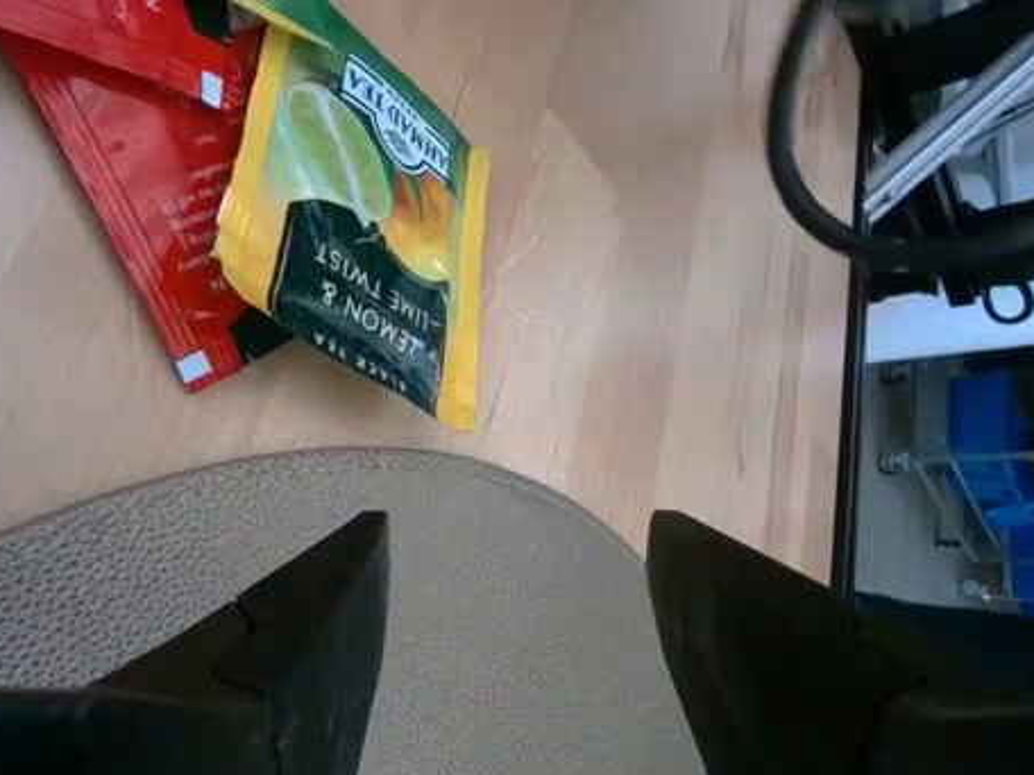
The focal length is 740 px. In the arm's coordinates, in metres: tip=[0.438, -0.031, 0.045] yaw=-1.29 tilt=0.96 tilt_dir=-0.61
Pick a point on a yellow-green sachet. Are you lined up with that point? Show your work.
Yellow-green sachet: pixel (359, 216)
Spot straight below the gripper: (315, 547)
Error right in the picture ~ -0.005 m, after correcting for the viewing angle (in raw pixels, the point is right of the landing spot)
Error up in the picture ~ 0.062 m
Picture right, in the arm's axes = (cos(yaw), sin(yaw)) = (cos(-1.29), sin(-1.29)) = (0.277, -0.961)
Picture up, in the arm's axes = (-sin(yaw), cos(yaw)) = (0.961, 0.277)
Move = error right * picture right + error up * picture up = -0.005 * (0.277, -0.961) + 0.062 * (0.961, 0.277) = (0.058, 0.022) m
Target = tip + move = (0.438, -0.031) + (0.058, 0.022) = (0.496, -0.009) m
Length of the move = sqrt(0.058**2 + 0.022**2) = 0.062 m
Lined up (within 0.02 m)? 0.062 >= 0.02, so no
